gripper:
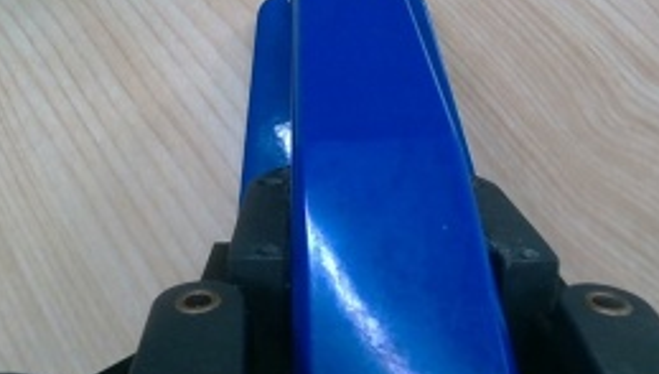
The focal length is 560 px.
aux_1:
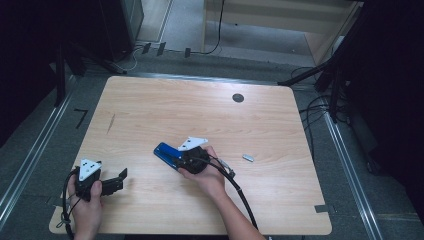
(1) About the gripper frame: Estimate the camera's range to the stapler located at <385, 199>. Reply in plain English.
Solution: About 3.2 inches.
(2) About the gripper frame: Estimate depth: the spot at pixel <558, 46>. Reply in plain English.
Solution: About 6.3 inches from the camera.
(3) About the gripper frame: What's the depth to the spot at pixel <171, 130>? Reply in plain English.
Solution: About 5.9 inches.
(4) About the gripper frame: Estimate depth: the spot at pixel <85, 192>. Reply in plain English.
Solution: Somewhere near 5.5 inches.
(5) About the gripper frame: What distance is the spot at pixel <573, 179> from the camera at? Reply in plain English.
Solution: 5.4 inches.
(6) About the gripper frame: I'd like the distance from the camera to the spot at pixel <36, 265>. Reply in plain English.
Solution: Depth: 5.2 inches.
